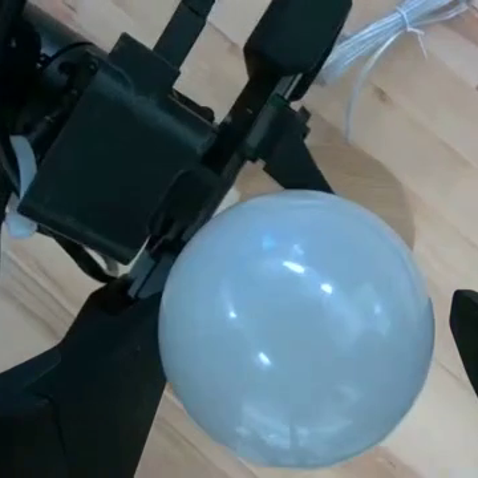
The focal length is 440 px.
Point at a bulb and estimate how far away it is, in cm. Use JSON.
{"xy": [296, 316], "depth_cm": 8.6}
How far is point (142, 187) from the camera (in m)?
0.116
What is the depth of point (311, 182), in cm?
18.4
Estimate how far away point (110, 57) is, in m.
0.110
